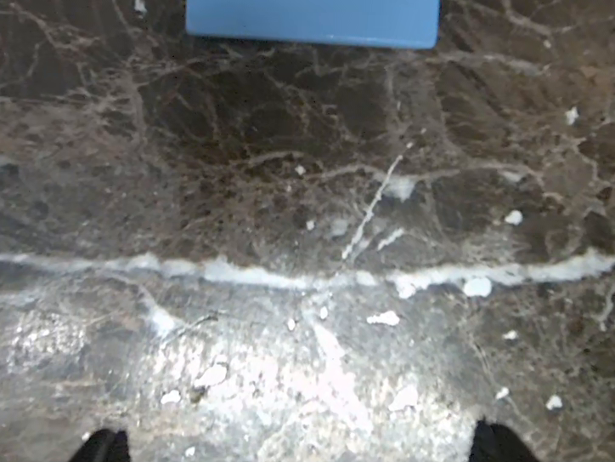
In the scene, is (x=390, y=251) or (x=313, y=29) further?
(x=390, y=251)

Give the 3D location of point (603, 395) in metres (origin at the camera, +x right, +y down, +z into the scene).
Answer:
(0.087, 0.043, 0.180)

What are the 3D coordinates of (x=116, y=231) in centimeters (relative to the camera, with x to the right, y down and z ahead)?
(-4.9, -0.1, 14.8)

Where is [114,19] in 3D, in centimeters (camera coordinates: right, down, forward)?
(-4.8, -5.0, 13.6)

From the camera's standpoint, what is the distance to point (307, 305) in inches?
6.33

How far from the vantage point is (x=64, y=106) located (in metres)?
0.139

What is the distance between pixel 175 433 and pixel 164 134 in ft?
0.248

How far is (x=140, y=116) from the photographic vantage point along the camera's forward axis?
0.467 feet

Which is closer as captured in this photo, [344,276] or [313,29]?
[313,29]

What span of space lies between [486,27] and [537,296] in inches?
2.87

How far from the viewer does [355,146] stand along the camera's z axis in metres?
0.152

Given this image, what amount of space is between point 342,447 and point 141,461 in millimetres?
55

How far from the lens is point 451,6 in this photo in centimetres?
14.7

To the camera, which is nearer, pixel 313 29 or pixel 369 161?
pixel 313 29

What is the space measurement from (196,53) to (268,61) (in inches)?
0.72

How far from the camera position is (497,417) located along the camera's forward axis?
177 mm

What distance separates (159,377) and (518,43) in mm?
128

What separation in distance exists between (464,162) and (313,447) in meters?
0.085

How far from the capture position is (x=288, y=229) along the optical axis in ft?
0.509

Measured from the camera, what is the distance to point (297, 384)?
16.6 cm

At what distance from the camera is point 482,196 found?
16.1cm
